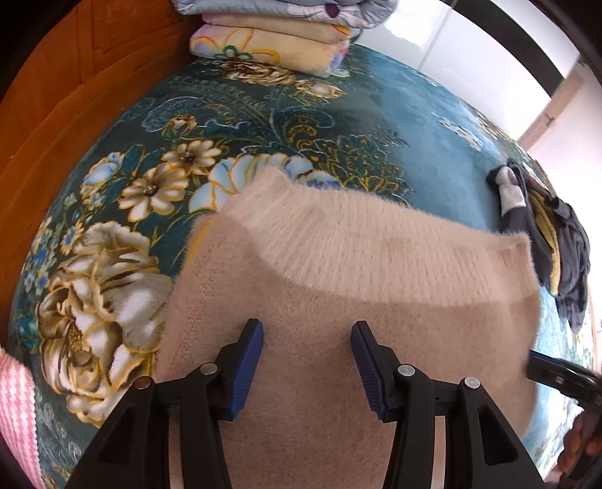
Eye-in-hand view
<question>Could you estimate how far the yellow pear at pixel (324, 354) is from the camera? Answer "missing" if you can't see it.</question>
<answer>missing</answer>
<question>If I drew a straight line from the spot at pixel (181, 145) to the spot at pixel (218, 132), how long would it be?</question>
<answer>5.6 centimeters</answer>
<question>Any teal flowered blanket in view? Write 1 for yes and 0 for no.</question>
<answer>1</answer>
